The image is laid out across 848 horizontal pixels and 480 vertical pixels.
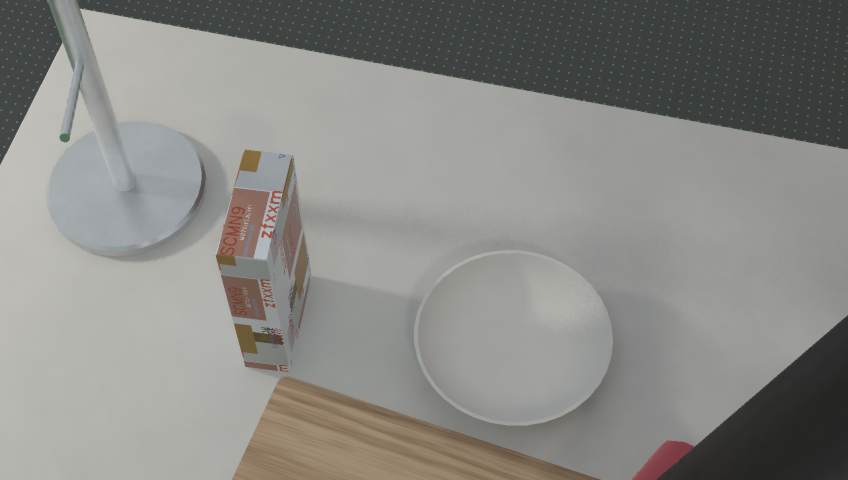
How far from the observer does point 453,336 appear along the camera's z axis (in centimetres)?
107.9

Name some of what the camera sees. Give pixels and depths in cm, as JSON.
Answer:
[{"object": "box", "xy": [265, 260], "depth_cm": 92.3}]

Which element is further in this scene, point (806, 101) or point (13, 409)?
point (806, 101)

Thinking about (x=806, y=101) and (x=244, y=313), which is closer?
(x=244, y=313)

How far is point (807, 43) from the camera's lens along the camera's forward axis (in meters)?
2.315

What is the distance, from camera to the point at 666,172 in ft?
3.854

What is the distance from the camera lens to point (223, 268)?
0.941 m

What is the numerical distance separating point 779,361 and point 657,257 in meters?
0.134

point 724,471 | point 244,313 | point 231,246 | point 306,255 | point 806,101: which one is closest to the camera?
point 724,471

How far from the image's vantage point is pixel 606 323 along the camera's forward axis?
1.051 m

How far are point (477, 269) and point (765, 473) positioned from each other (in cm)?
45.1

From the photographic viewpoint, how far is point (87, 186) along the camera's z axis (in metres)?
1.154

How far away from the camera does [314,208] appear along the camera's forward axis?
1.157 metres

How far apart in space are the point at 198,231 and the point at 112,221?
0.241 ft

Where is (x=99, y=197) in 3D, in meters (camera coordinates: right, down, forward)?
(-0.283, -0.037, 1.147)

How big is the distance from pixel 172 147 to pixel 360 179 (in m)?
0.170

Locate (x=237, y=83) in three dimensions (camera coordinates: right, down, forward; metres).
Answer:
(-0.175, -0.147, 1.232)

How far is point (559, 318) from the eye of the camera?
42.76 inches
